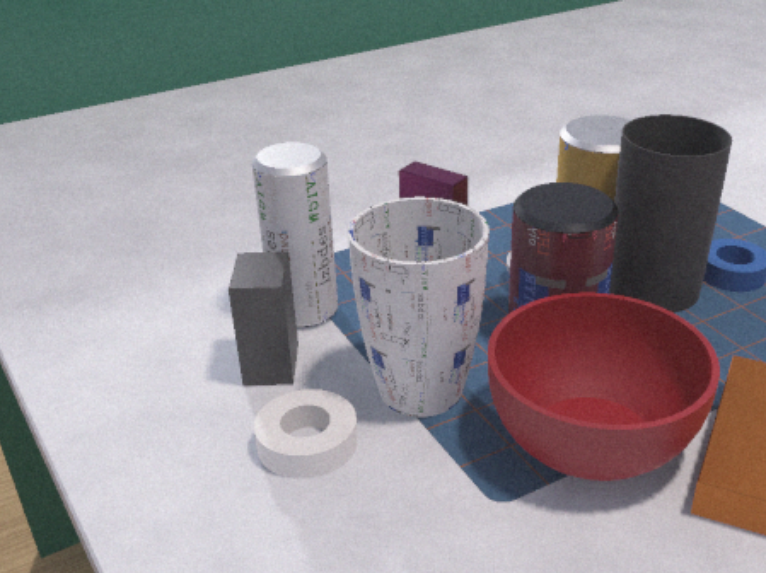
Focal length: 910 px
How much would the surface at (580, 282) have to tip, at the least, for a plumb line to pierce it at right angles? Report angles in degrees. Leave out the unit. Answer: 90
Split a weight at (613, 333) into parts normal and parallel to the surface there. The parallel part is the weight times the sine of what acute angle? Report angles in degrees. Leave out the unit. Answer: 76
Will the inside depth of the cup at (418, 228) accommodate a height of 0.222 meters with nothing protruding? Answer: no
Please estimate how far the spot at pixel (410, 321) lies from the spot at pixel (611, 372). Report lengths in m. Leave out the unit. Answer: 0.160
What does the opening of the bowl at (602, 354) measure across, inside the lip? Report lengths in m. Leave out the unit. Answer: 0.133
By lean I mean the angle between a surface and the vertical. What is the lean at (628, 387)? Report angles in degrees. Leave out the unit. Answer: 43
